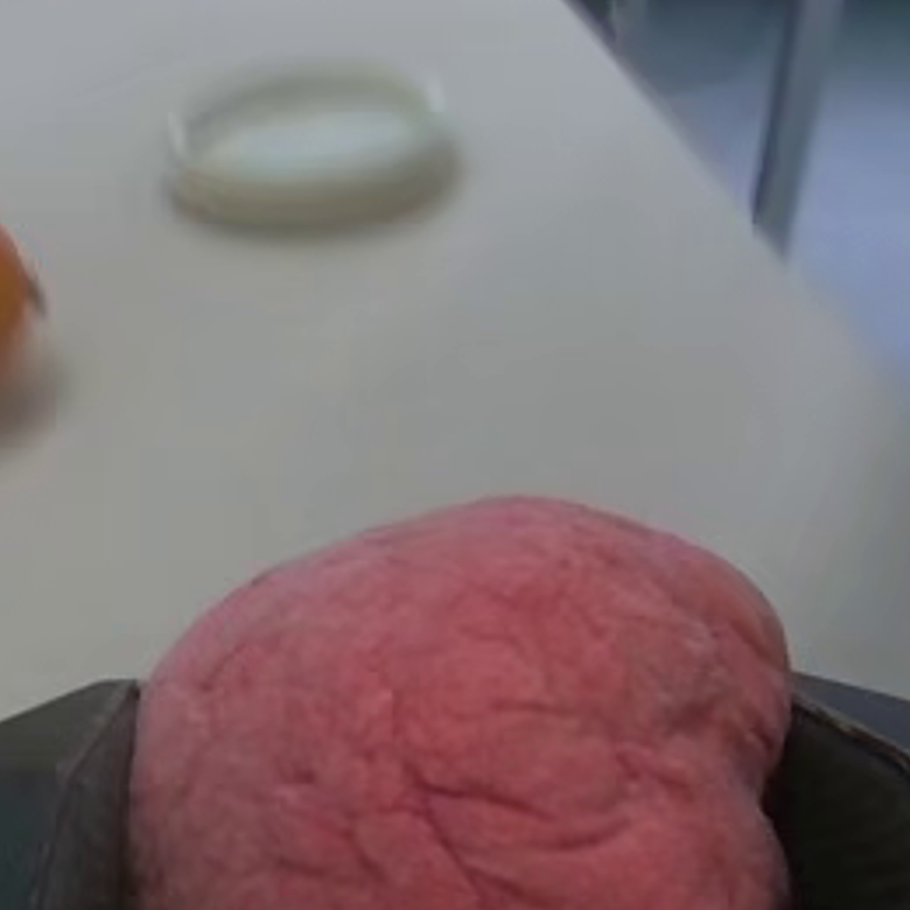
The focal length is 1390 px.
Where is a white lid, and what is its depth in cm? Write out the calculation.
Location: (306, 145)
Edges: (173, 147), (453, 147)
Span in pixels = 453 - 173 = 280 px
Actual span: about 8.3 cm
Distance from the camera = focal length * actual span / span in pixels = 1390 * 8.3 / 280 = 41.2 cm
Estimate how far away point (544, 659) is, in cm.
8.1
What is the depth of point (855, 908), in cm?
7.6
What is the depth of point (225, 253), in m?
0.371
